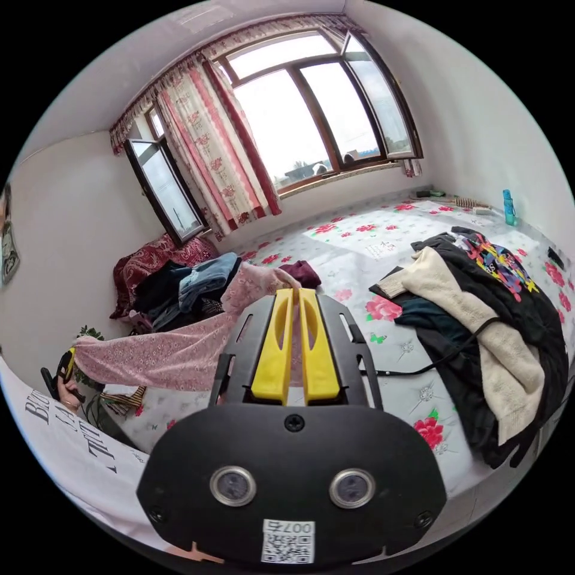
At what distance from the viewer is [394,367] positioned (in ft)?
1.174

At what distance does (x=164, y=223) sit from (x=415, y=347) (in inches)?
81.65

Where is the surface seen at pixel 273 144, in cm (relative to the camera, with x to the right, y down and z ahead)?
(-16.3, -158.4, 136.4)

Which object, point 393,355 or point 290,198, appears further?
point 290,198

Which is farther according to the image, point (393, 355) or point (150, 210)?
point (150, 210)

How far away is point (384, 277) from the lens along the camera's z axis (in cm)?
63.6

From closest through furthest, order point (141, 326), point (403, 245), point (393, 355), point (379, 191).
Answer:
point (393, 355) → point (403, 245) → point (141, 326) → point (379, 191)

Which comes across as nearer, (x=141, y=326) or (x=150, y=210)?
(x=141, y=326)

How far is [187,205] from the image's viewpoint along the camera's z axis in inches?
66.16

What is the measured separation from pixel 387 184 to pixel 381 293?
149.2 cm

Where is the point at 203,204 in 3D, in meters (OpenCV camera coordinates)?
(-0.905, -0.940, 1.502)

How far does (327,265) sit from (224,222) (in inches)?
51.80

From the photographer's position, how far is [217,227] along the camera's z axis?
1.661m

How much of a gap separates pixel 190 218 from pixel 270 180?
3.589 feet

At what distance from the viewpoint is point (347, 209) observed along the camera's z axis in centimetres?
149.5

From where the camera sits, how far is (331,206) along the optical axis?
1549mm

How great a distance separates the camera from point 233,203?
1.538 metres

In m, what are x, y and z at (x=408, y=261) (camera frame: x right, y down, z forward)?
(0.548, -0.146, 0.644)

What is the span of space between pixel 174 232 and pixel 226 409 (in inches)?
76.06

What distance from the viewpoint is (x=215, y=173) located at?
4.385 feet

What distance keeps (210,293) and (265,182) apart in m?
1.253

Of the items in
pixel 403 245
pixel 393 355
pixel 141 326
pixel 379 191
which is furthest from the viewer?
pixel 379 191

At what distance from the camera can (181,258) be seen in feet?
4.902
